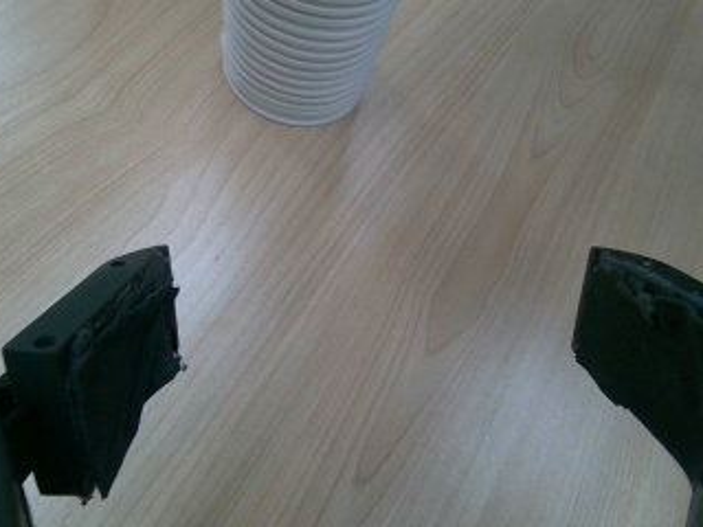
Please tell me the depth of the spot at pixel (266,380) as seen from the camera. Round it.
0.18 metres.
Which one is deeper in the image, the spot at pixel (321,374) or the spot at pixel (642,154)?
The spot at pixel (642,154).
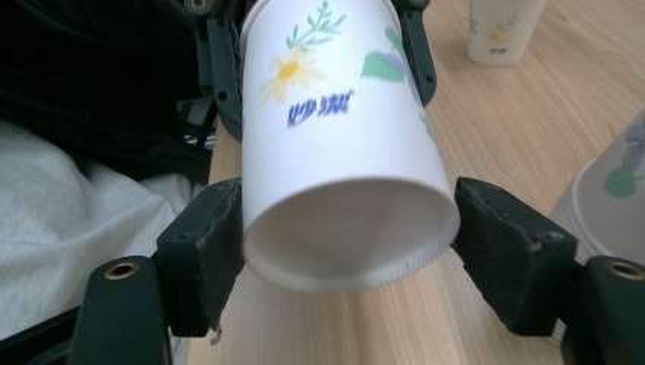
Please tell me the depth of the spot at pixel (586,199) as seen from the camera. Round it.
0.13 metres.
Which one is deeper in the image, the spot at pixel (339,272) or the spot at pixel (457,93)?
The spot at pixel (457,93).
